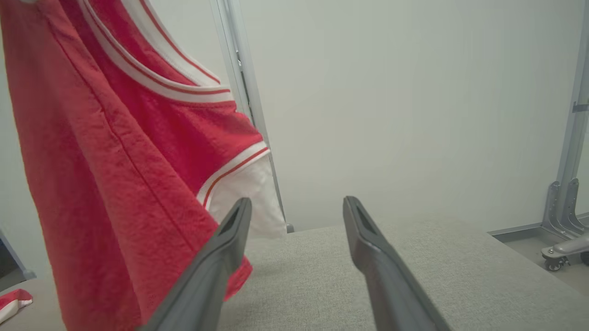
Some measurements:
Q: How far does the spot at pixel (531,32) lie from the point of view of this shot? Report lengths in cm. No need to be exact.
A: 59 centimeters
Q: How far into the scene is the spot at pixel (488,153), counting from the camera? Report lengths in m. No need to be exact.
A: 0.69 meters
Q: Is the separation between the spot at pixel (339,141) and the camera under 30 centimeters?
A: Nope
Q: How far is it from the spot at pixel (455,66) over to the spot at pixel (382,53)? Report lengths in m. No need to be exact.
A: 0.21 meters
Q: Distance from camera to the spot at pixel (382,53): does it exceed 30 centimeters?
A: Yep
